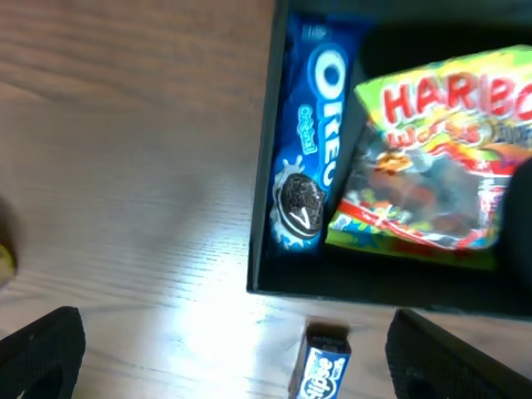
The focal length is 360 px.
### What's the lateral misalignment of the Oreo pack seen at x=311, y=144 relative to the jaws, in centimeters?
5.4 to the right

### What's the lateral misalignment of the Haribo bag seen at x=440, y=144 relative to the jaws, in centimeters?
13.9 to the right

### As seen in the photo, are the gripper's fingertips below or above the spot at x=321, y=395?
above

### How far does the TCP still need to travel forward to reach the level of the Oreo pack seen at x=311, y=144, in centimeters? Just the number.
16.1

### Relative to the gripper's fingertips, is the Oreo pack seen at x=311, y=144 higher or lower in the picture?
higher

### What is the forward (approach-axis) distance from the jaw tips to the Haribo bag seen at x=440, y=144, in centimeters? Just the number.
16.0

